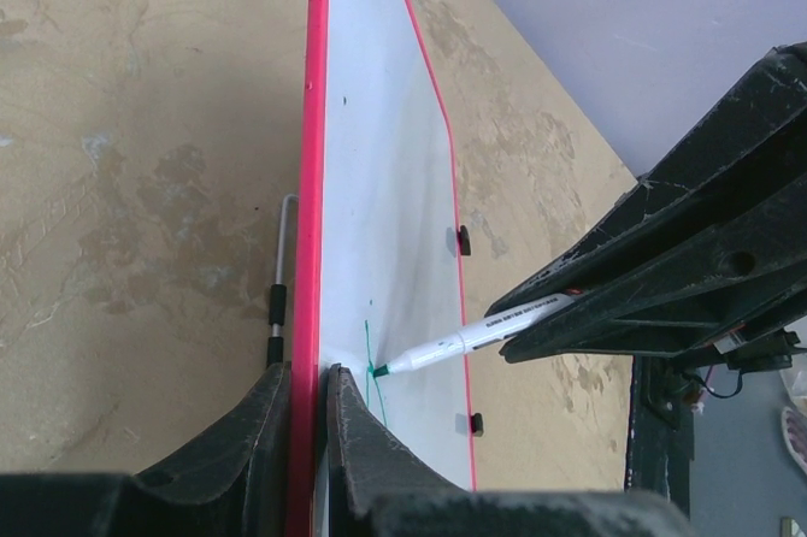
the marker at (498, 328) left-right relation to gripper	Right
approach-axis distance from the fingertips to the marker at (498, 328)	3.7 centimeters
